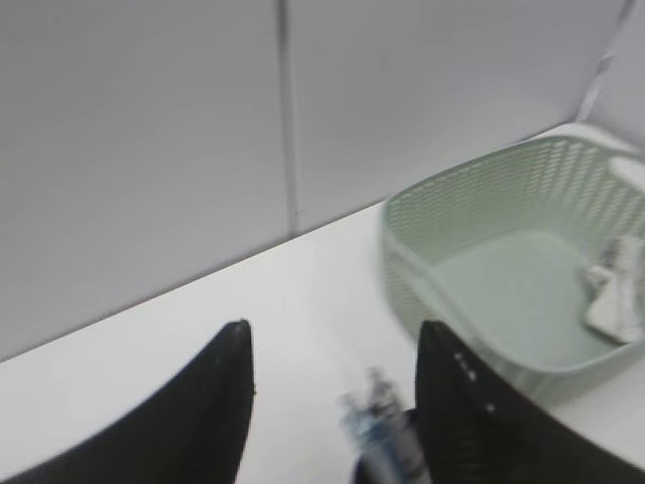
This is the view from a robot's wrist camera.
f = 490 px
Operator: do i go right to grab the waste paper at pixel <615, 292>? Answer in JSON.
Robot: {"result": true}
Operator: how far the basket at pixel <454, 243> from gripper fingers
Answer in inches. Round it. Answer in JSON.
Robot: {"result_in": 13}
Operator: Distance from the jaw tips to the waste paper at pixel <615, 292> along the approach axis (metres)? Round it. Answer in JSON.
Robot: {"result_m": 0.23}
